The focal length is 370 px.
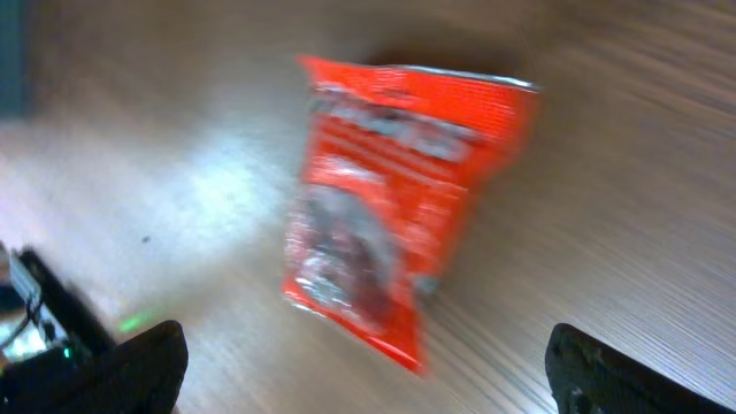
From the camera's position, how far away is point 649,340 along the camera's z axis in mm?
167

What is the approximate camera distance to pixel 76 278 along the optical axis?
481 mm

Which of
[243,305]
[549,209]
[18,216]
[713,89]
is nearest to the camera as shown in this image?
[713,89]

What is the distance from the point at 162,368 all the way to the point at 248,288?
227 millimetres

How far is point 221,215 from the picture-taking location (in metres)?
0.30

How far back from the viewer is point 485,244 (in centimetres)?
19.7

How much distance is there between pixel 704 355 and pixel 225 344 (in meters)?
0.33

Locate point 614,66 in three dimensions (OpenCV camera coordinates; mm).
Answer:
(104, -58, 154)

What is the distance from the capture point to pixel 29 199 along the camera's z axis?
1.664 feet

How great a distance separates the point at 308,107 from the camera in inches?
9.37

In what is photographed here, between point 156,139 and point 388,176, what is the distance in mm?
244

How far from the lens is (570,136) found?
167 millimetres

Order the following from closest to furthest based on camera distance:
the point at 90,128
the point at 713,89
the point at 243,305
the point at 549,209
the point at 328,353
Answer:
the point at 713,89, the point at 549,209, the point at 328,353, the point at 243,305, the point at 90,128

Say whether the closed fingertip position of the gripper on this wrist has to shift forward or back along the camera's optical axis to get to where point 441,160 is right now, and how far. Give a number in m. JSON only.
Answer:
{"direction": "forward", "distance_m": 0.083}

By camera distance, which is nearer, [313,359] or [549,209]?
[549,209]

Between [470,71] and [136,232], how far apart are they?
359 mm

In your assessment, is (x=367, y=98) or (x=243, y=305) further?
(x=243, y=305)

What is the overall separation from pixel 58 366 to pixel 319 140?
1.499 feet

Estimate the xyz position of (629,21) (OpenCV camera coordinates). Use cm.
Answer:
(10.7, -7.4, 14.9)

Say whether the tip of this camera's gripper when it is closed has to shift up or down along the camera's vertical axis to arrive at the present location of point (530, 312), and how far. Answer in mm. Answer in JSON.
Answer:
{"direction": "down", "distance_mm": 20}

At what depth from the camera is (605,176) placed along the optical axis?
0.16 meters

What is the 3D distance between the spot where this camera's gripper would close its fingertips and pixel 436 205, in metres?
0.10

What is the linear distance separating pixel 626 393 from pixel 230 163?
273 millimetres

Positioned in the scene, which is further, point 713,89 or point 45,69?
point 45,69

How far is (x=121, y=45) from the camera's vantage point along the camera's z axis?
0.33 metres

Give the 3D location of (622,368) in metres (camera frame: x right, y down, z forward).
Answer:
(0.048, 0.030, 0.069)

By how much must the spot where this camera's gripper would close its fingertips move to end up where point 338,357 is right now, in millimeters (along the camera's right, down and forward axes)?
(-19, 74, 173)
